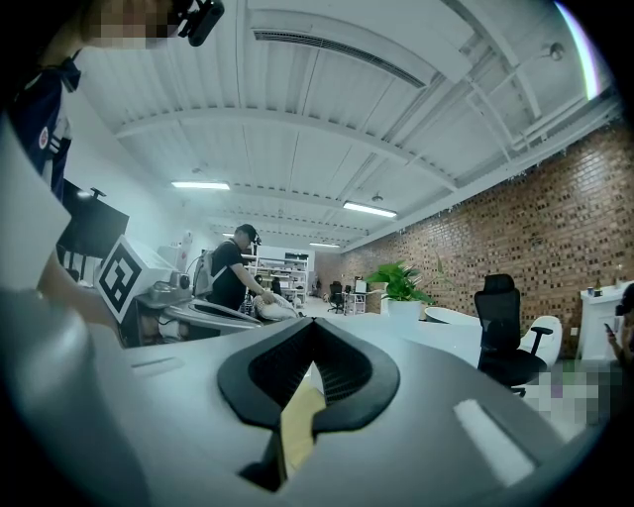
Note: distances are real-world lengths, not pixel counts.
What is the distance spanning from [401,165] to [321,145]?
4.544 ft

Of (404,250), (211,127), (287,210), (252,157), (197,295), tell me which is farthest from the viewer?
(287,210)

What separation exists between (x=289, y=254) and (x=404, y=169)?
13.148 feet

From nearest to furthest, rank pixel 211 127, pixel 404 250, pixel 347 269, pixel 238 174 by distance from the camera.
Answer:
pixel 211 127 < pixel 238 174 < pixel 404 250 < pixel 347 269

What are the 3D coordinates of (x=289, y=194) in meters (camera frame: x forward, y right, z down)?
(3.224, -0.603, -1.266)

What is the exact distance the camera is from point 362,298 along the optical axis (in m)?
4.716

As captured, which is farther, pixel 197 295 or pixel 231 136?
pixel 231 136

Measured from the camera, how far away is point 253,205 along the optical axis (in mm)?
3841

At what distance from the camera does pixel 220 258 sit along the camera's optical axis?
3.952 feet

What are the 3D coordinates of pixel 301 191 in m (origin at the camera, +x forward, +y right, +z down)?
(3.194, -0.331, -1.319)

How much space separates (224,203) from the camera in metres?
3.747

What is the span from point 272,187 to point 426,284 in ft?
12.756

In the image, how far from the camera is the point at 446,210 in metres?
2.359

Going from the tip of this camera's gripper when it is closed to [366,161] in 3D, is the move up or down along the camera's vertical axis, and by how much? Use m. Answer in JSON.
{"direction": "up", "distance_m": 1.522}

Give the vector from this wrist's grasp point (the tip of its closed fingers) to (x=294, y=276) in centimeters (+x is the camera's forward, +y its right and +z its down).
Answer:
(495.3, -74.2, 85.2)

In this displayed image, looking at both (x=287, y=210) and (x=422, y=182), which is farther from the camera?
(x=287, y=210)

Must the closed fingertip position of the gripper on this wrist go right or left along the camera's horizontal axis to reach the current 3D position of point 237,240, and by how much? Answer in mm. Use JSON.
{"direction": "left", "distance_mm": 744}

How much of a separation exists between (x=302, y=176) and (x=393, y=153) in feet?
5.425

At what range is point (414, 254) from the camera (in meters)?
3.109

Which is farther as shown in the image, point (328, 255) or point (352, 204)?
point (328, 255)

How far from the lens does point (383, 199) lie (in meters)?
3.197

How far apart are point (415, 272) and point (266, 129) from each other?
235.7 cm

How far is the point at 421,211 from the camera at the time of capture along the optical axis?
294.8 cm

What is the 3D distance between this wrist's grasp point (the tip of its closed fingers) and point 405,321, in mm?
402

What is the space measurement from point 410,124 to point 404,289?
221.1 centimetres

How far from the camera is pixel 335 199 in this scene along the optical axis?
3437 mm

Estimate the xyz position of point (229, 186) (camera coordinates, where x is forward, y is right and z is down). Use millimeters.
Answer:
(2296, -1534, -1127)
